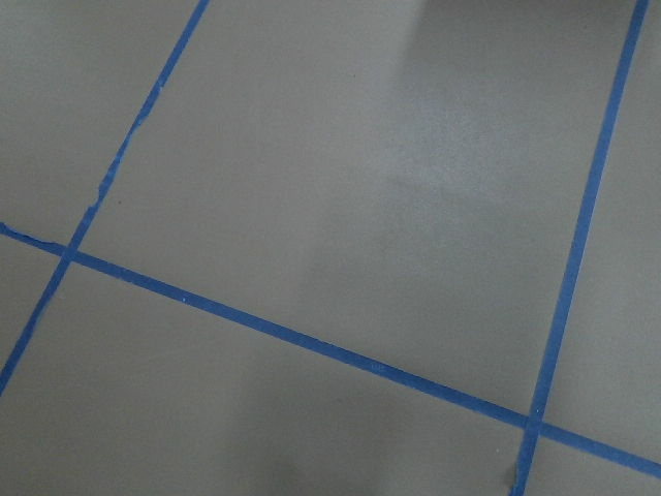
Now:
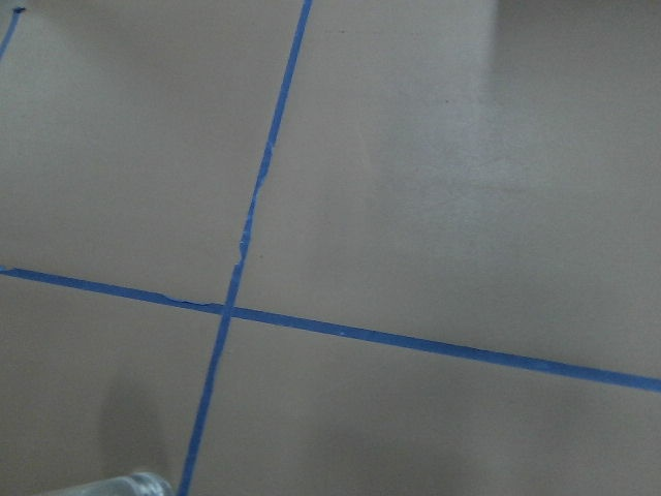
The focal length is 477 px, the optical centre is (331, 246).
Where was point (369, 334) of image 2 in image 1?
[213, 305]
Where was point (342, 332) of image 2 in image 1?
[185, 298]
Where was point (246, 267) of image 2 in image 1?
[100, 210]
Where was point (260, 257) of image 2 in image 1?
[118, 203]
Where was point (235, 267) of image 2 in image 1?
[89, 208]
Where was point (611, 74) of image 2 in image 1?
[523, 85]
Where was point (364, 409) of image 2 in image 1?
[188, 383]
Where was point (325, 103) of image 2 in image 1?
[228, 53]
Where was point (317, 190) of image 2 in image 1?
[197, 143]
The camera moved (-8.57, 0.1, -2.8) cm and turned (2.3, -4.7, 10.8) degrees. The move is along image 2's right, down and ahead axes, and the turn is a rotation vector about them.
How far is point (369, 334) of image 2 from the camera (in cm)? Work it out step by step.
Match in image 1: (213, 305)
Lens distortion: small
Without the rotation = (213, 305) rotated by (-2.3, 4.7, -10.8) degrees = (268, 341)
Parallax in x = 268 - 369 = -101 px
Pixels from centre = 268 - 331 = -63 px
Depth = (focal length × move right - pixels from centre × move ahead) / parallax = (477 × (-8.57) - (-63) × (-2.8)) / (-101) = (-4087.89 - 176.4) / (-101) = -4264.29 / (-101) = 42.2 cm
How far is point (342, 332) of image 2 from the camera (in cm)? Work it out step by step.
Match in image 1: (185, 298)
Lens distortion: small
Without the rotation = (185, 298) rotated by (-2.3, 4.7, -10.8) degrees = (240, 339)
Parallax in x = 240 - 342 = -102 px
Pixels from centre = 240 - 331 = -91 px
Depth = (focal length × move right - pixels from centre × move ahead) / parallax = (477 × (-8.57) - (-91) × (-2.8)) / (-102) = (-4087.89 - 254.8) / (-102) = -4342.69 / (-102) = 42.6 cm
